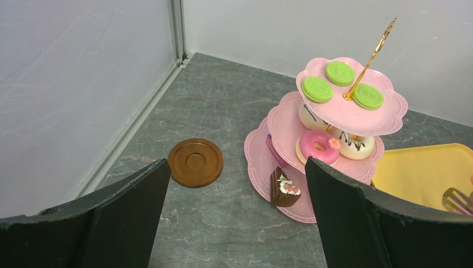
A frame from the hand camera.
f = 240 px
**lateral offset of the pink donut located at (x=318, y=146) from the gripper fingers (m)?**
For the fingers to line up with the pink donut located at (x=318, y=146), the hand should shift 0.127 m right.

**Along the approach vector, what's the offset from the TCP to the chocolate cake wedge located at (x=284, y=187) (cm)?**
The axial distance from the jaws to the chocolate cake wedge located at (x=284, y=187) is 11.6 cm.

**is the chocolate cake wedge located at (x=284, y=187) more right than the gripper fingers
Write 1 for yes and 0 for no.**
1

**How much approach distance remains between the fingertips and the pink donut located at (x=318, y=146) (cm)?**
In the pointing direction, the distance still to close between the jaws and the pink donut located at (x=318, y=146) is 14.7 cm.

